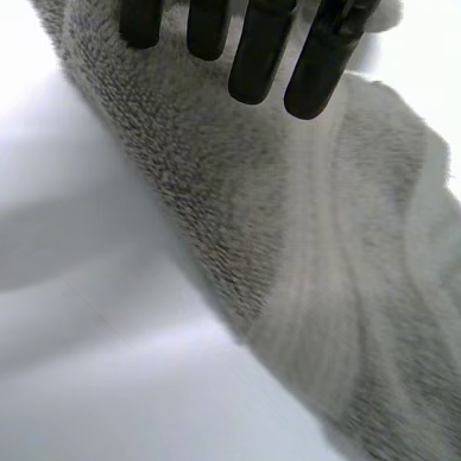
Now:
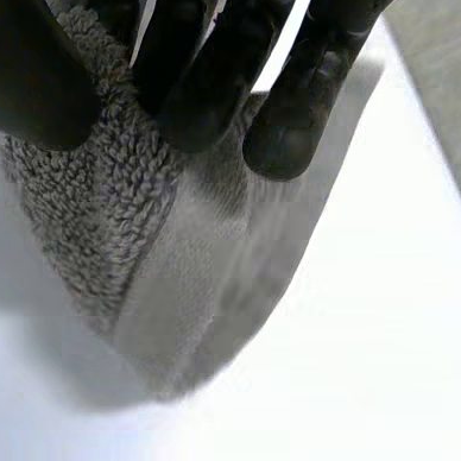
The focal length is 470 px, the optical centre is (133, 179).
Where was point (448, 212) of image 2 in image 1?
out of view
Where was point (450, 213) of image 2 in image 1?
out of view
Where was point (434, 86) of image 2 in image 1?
out of view
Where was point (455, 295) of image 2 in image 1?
out of view
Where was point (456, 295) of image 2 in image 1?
out of view
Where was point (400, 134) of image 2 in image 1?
out of view
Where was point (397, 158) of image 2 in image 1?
out of view
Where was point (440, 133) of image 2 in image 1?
out of view
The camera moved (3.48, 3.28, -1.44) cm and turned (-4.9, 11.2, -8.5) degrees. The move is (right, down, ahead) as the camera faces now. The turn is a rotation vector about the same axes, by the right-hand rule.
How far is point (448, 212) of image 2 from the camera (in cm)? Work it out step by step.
Match in image 1: out of view, so can't triangulate
Estimated depth ~ 55.8 cm
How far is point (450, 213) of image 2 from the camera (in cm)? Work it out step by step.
Match in image 1: out of view, so can't triangulate
Estimated depth ~ 56.2 cm
